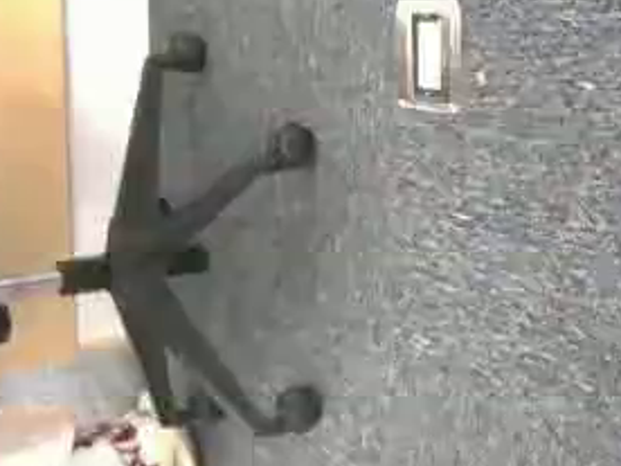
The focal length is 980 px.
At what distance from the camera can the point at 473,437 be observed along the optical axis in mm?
996

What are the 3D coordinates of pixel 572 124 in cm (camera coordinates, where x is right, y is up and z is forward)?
(22.0, 9.1, 80.3)

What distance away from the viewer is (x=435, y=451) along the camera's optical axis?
1.06m

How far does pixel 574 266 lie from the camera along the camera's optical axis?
2.705 ft

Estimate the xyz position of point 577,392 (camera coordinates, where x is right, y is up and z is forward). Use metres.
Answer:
(0.233, -0.142, 0.840)

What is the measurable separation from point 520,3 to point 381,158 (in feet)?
0.96

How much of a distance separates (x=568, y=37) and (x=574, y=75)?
0.108 ft

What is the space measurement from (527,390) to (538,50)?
0.32 metres

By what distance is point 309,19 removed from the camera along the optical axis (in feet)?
3.94

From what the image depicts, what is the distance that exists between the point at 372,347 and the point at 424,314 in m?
0.12

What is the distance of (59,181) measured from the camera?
5.543 ft

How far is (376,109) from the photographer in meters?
1.09

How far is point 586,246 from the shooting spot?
0.81m

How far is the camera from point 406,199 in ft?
3.46

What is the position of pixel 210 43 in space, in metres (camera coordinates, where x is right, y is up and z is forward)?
(-0.137, 0.277, 1.492)

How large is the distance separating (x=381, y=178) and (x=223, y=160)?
1.469 feet

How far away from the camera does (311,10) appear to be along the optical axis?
119.9 centimetres
